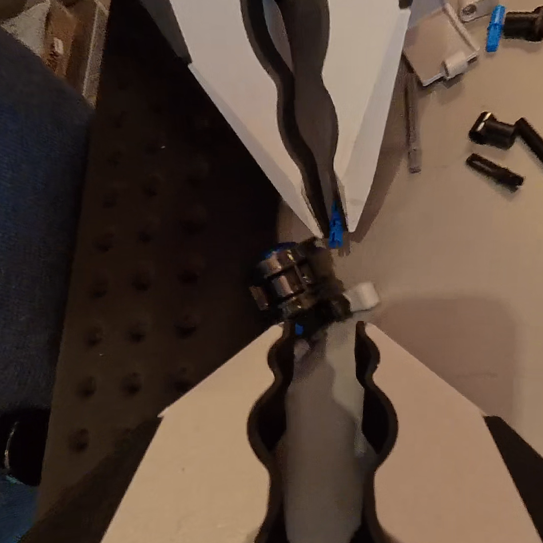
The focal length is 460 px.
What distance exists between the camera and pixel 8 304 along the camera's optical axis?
198mm

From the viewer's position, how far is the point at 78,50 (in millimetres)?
2425

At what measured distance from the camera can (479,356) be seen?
0.145 metres

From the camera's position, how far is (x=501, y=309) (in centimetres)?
14.9

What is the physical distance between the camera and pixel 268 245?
7.60 inches

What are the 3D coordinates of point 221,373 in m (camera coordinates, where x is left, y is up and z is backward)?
(0.011, -0.025, -0.106)

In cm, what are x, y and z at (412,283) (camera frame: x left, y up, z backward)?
(-5.3, -0.6, -16.7)

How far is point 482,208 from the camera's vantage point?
167mm

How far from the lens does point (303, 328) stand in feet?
0.527

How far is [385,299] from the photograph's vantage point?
17.0cm

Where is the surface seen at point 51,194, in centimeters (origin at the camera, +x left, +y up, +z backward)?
(9.3, 2.9, -22.6)

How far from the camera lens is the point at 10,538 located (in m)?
0.223
